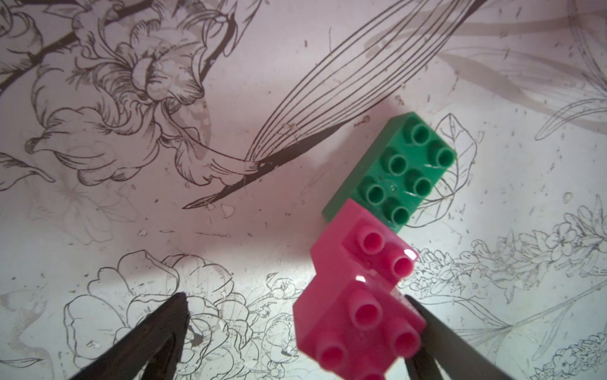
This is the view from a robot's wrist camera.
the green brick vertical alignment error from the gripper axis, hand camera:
Up by 1.8 inches
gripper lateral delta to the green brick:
Right by 1.9 inches
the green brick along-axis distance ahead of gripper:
1.1 inches
